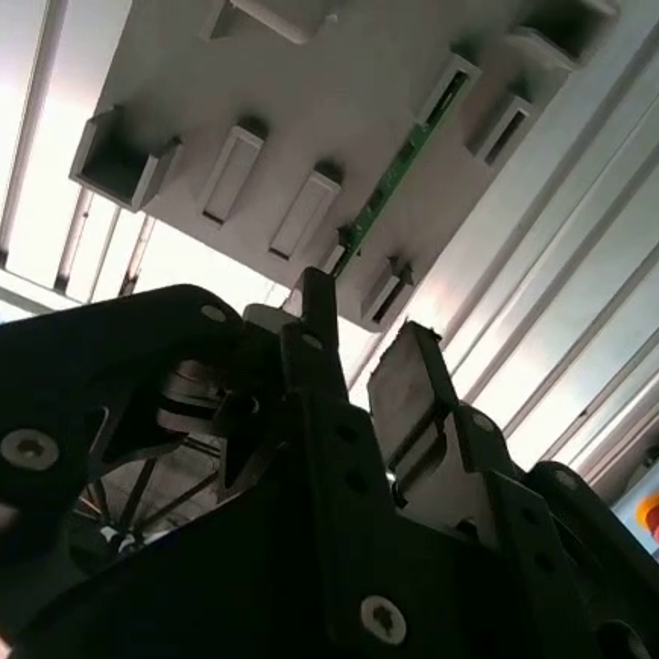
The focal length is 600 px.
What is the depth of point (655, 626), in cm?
9.6
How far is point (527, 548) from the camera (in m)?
0.088
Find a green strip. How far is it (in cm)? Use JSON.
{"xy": [353, 234], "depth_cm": 34.1}
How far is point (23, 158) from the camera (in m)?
0.347
